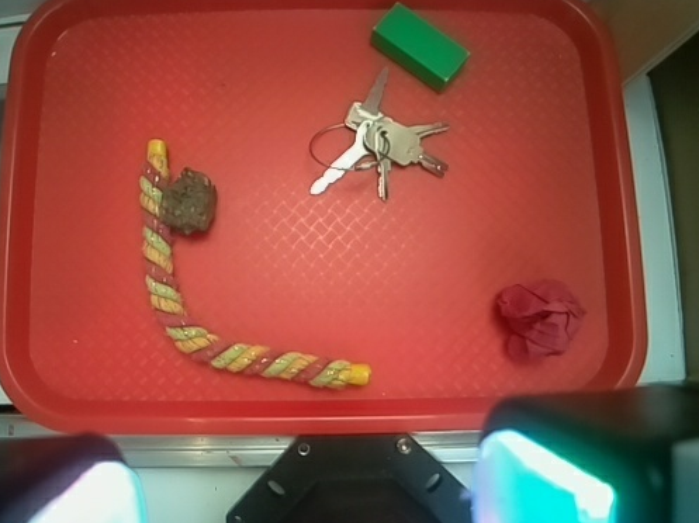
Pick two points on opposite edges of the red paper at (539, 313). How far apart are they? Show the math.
Physical size ~ 4.2 cm
Edges: (533, 283), (549, 356)
Size in the image = sqrt((549 - 533)**2 + (356 - 283)**2) = 75 px
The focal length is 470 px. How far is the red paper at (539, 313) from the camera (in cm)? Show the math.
Depth = focal length * physical size / size in the image = 470 * 4.2 / 75 = 26.3 cm
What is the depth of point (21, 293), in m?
0.284
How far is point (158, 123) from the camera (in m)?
0.301
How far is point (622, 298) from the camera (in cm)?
28.4
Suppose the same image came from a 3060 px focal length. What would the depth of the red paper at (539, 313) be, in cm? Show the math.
Depth = focal length * physical size / size in the image = 3060 * 4.2 / 75 = 171.4 cm
